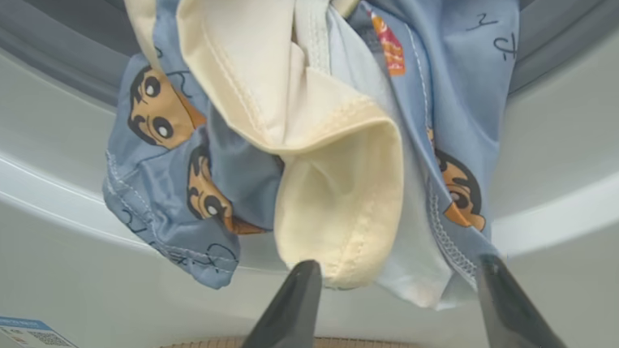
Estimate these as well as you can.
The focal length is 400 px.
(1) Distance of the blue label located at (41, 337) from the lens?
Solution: 14.5 inches
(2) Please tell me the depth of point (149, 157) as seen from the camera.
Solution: 7.1 inches
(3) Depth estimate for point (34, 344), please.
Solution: 15.1 inches
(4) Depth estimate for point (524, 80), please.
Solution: 5.8 inches
